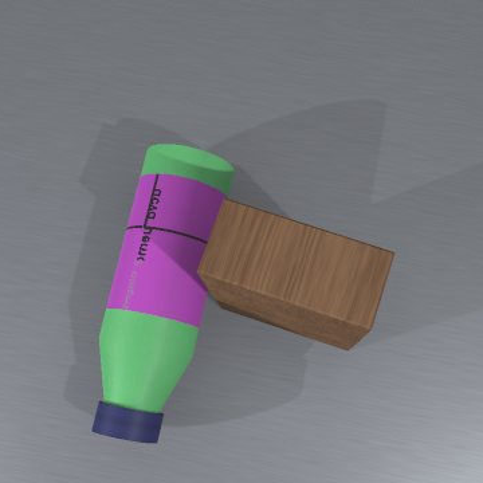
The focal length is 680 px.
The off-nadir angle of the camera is 14°.
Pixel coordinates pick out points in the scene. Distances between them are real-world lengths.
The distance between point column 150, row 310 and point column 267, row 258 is 76 mm.
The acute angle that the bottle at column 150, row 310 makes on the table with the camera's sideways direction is 78°.
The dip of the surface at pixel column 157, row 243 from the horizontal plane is 4°.
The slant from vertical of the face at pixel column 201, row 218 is 48°.
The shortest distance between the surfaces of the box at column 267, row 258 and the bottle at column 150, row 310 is 6 mm.
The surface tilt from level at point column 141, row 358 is 21°.
